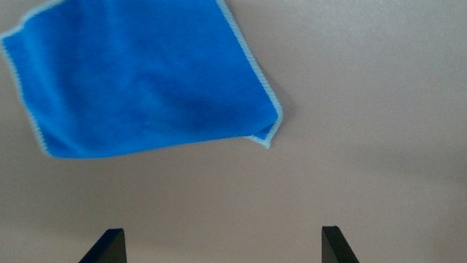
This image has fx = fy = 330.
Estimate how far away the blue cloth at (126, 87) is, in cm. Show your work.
Actual size ~ 23.2 cm
Opposite edges: (37, 137), (237, 27)
Size in the image = sqrt((237 - 37)**2 + (137 - 27)**2) = 228 px
Depth = focal length * actual size / size in the image = 330 * 23.2 / 228 = 33.6 cm
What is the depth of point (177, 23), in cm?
30.7
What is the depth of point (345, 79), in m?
0.316
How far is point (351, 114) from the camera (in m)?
0.326
